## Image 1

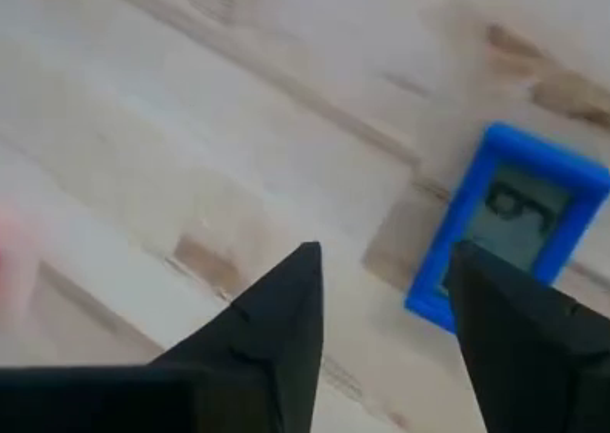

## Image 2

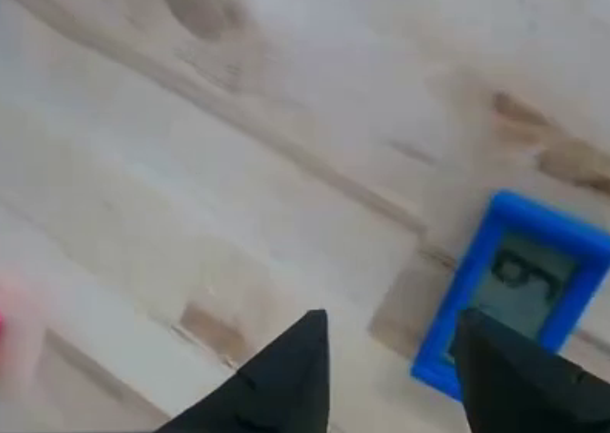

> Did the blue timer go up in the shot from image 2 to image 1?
Yes.
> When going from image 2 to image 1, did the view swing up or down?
Down.
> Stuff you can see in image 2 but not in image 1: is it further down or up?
Up.
